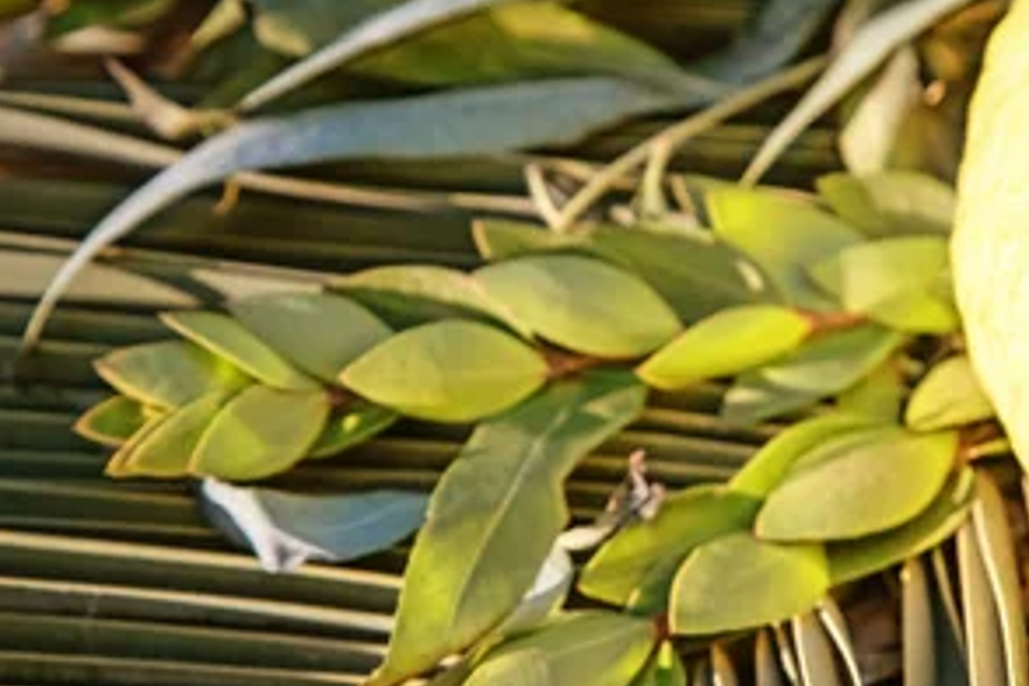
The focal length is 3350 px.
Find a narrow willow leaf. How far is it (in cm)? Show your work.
Position in the image: (365, 145)
Endpoints: (50, 278), (680, 96)
Span in the image = sqrt((680 - 50)^2 + (278 - 96)^2) = 656 px
Physical span ≈ 11.5 cm
Distance from the camera = focal length * physical span / span in the image = 3350 * 11.5 / 656 = 58.7 cm
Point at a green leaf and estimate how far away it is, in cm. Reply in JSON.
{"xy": [435, 54], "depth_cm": 59.9}
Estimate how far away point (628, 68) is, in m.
0.601
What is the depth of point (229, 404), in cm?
53.3
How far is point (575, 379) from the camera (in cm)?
54.2
